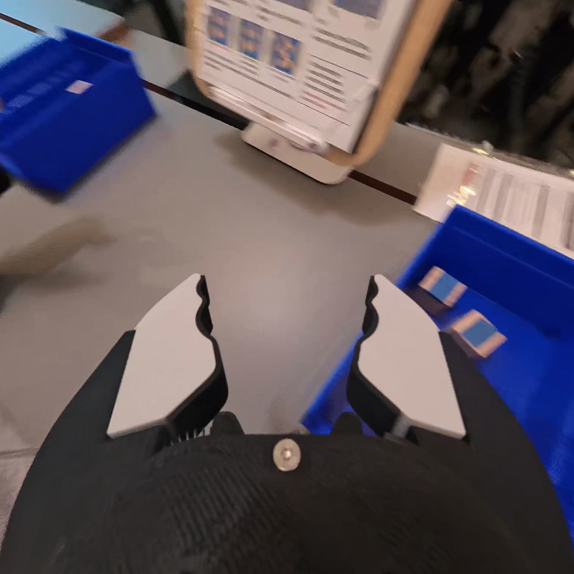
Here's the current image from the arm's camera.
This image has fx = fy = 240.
How far is the surface at x=303, y=157 from where the picture was taken? Measure in m. Answer in JSON.
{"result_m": 0.453}
camera to the surface at x=177, y=248 distance pls
Measure in m. Answer in JSON.
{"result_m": 0.394}
If you stretched a string from the surface at x=177, y=248 straight to the surface at x=221, y=116, how long would it be? Measure in m. Answer in JSON.
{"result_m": 0.337}
Where along the depth axis is the surface at x=348, y=262, counting from the camera? Measure in m. Answer in JSON.
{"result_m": 0.370}
distance camera the surface at x=221, y=116
Measure in m. Answer in JSON.
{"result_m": 0.525}
Now find how far the surface at x=176, y=160 is from the surface at x=100, y=352. Measure in m. Answer in JSON.
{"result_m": 0.369}
